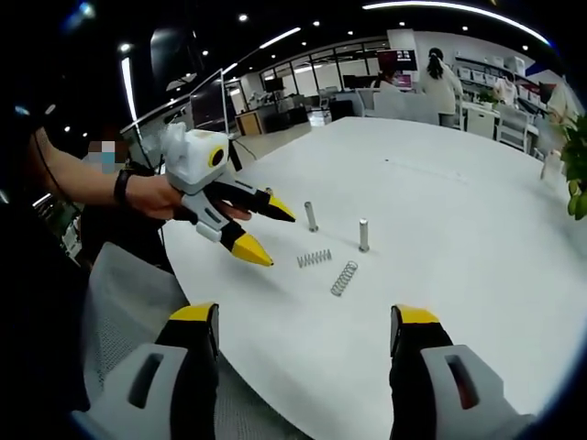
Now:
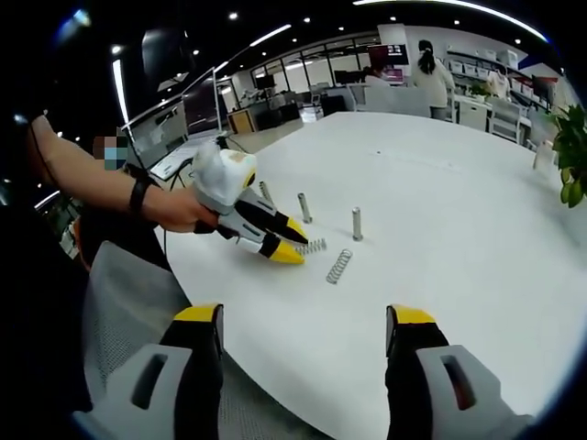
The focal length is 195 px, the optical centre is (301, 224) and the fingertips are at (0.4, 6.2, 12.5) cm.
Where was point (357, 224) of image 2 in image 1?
[364, 235]
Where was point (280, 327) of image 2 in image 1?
[280, 337]
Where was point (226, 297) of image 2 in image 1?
[226, 303]
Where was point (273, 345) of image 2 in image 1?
[272, 352]
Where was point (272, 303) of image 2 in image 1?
[274, 313]
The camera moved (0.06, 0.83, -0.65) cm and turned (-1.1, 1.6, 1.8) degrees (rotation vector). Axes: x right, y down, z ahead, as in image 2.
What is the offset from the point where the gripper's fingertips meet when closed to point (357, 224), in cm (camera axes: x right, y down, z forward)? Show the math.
Match in image 1: (364, 235)
Lens distortion: small
With the camera's turn undone = (364, 235) rotated by (1.1, -1.6, -1.8) degrees = (358, 229)
Disparity in y = 229 - 224 = 5 px, too small to triangulate
Depth ≈ 27.7 cm
Right of the camera ≈ 8.2 cm
Down from the camera ≈ 0.0 cm
Offset = (right, down, depth) - fingertips = (8.2, 0.0, 27.7) - (0.4, 6.2, 12.5) = (7.8, -6.2, 15.2) cm
If I closed now, would that point be between the fingertips? no
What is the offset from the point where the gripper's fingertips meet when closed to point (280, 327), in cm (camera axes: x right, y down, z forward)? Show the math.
Match in image 1: (280, 337)
Lens distortion: too large to triangulate
Depth ≈ 22.1 cm
Right of the camera ≈ -2.7 cm
Down from the camera ≈ 13.2 cm
Offset = (right, down, depth) - fingertips = (-2.7, 13.2, 22.1) - (0.4, 6.2, 12.5) = (-3.1, 7.0, 9.6) cm
If I closed now, would that point be between the fingertips? no
